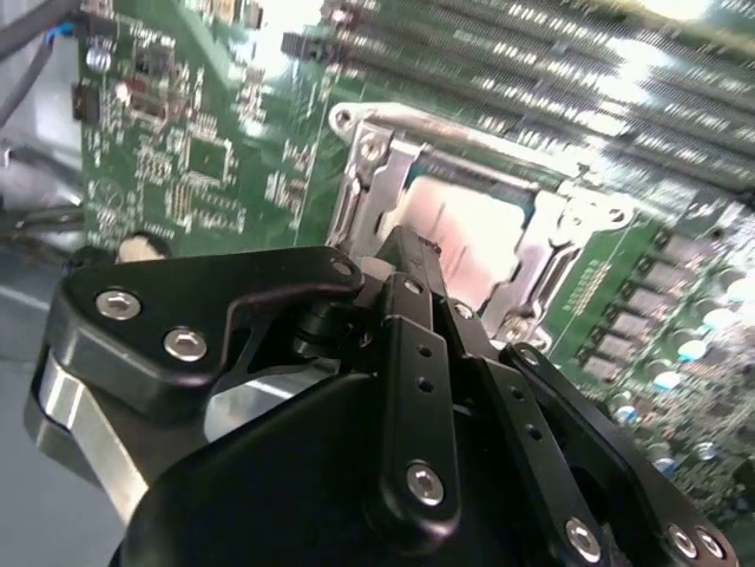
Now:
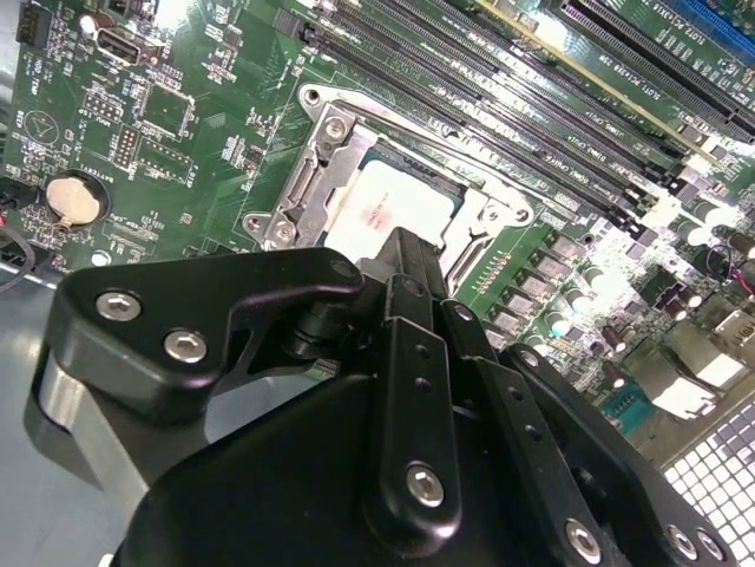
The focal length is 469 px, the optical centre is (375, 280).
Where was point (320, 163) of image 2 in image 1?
[362, 188]
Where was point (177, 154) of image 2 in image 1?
[224, 200]
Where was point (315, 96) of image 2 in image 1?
[346, 117]
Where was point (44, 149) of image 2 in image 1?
[113, 215]
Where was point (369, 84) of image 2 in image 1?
[404, 91]
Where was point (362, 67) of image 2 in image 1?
[393, 75]
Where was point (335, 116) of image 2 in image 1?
[369, 135]
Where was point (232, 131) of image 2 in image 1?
[272, 169]
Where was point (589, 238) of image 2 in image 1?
[717, 232]
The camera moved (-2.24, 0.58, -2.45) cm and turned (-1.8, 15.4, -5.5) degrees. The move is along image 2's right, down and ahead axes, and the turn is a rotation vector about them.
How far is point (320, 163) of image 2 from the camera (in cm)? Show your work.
In image 1: (362, 188)
Lens distortion: small
With the camera's turn undone = (362, 188) rotated by (1.8, -15.4, 5.5) degrees = (242, 161)
Shift in x = 242 − 320 = -78 px
Pixels from centre = 242 − 375 = -133 px
Depth = (focal length × move right − pixels from centre × move ahead) ÷ shift = (469 × (-2.24) − (-133) × (-2.45)) ÷ (-78) = (-1050.56 − 325.85) ÷ (-78) = -1376.41 ÷ (-78) = 17.6 cm
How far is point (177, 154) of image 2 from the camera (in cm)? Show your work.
In image 1: (224, 200)
Lens distortion: small
With the camera's turn undone = (224, 200) rotated by (1.8, -15.4, 5.5) degrees = (77, 150)
Shift in x = 77 − 177 = -100 px
Pixels from centre = 77 − 375 = -298 px
Depth = (focal length × move right − pixels from centre × move ahead) ÷ shift = (469 × (-2.24) − (-298) × (-2.45)) ÷ (-100) = (-1050.56 − 730.1) ÷ (-100) = -1780.66 ÷ (-100) = 17.8 cm
